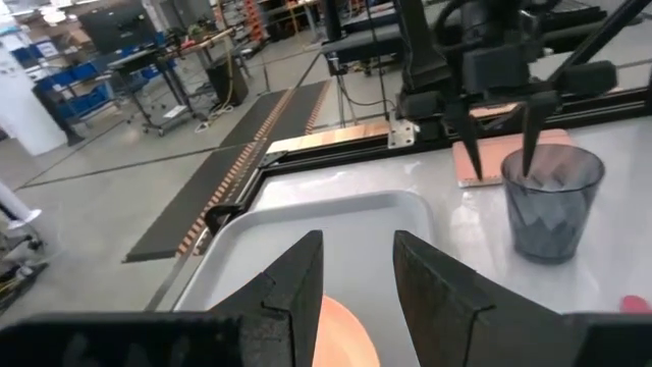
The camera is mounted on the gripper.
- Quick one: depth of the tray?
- approximately 552 mm
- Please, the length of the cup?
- approximately 138 mm
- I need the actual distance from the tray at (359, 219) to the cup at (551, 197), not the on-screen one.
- approximately 286 mm
